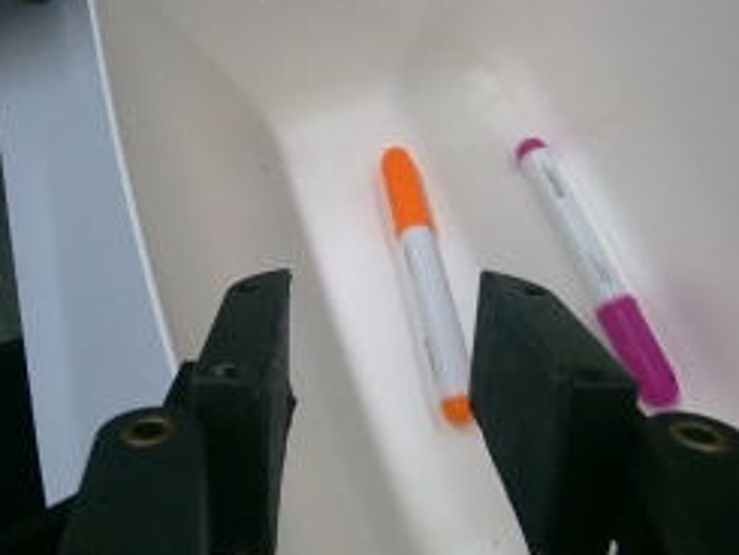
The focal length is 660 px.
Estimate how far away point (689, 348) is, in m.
0.266
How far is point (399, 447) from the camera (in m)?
0.278
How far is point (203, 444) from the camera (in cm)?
6.6
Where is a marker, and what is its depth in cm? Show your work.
Position in the image: (405, 191)
Endpoints: (395, 148), (464, 422)
Apparent size = √((464 − 395)² + (422 − 148)²) = 283 px
Physical size ≈ 13.2 cm
Distance from the camera = focal length × physical size / apparent size = 660 × 13.2 / 283 = 30.8 cm
